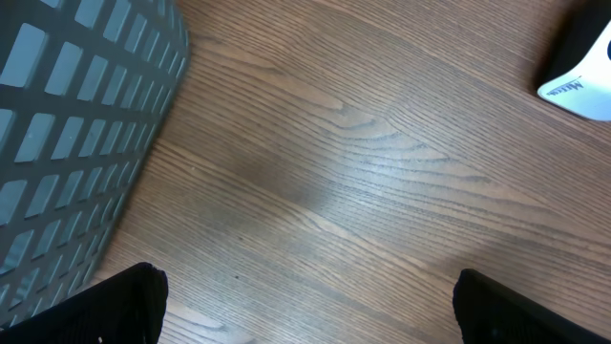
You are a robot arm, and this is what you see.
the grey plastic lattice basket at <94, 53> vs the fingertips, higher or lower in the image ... Higher.
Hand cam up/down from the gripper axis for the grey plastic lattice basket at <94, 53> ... Up.
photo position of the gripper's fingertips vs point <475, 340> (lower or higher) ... Higher.
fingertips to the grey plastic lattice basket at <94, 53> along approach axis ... 10.7 cm.
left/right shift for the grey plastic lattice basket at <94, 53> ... Left 11.5 cm.
